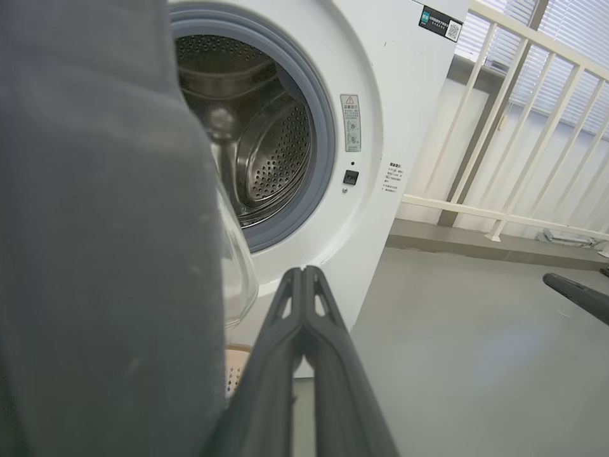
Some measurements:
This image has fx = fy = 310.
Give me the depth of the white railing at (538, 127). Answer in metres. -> 1.35 m.
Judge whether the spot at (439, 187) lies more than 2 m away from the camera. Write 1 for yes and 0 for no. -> 0
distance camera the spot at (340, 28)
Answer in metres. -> 0.38 m.
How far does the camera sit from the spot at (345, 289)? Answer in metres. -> 0.57 m.
